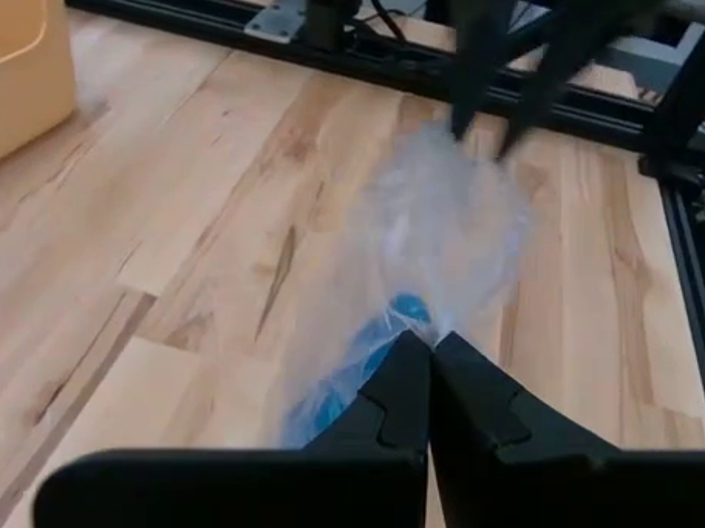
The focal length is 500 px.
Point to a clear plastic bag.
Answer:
(450, 216)

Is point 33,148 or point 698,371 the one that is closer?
point 698,371

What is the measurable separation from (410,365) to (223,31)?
54.5 centimetres

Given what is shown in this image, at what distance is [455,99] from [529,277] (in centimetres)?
20.2

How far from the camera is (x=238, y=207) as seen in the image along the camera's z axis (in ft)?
1.281

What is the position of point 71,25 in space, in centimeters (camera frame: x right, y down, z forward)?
(-29.6, -25.2, 53.9)

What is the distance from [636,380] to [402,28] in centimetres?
48.5

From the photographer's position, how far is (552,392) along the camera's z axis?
1.023 feet

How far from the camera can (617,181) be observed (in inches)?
18.52

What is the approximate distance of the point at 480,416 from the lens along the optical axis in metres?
0.066

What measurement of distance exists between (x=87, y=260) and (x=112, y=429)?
0.126 meters

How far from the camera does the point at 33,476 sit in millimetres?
250

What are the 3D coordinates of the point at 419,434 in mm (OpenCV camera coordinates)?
(8, 21, 61)

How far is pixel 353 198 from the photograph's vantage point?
1.353ft

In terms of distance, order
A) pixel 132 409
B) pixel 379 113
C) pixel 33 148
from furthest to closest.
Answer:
1. pixel 379 113
2. pixel 33 148
3. pixel 132 409

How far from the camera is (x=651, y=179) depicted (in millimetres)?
479

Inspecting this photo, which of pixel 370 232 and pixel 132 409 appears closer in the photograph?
pixel 132 409

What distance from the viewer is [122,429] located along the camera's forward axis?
27.0 cm
